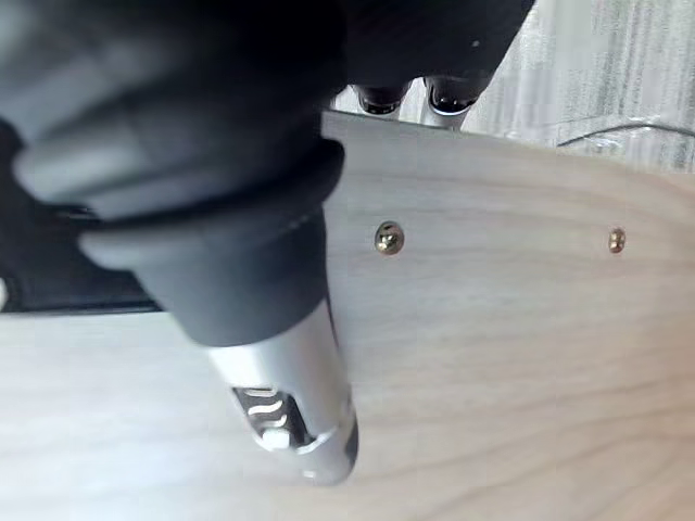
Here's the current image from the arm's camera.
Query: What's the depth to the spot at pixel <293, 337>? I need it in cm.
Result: 7 cm from the camera.
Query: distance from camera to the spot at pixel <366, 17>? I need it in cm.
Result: Its depth is about 7 cm.
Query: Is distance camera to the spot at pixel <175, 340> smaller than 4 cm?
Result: No.
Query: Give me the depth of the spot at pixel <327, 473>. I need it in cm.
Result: About 9 cm from the camera.
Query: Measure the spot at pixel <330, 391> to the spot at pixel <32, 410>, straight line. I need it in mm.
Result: Around 70 mm.
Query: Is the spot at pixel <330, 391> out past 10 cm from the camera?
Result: No.
